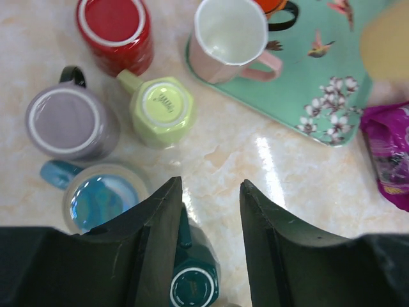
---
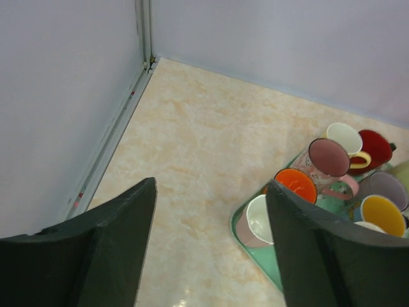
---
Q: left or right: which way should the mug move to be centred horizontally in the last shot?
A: left
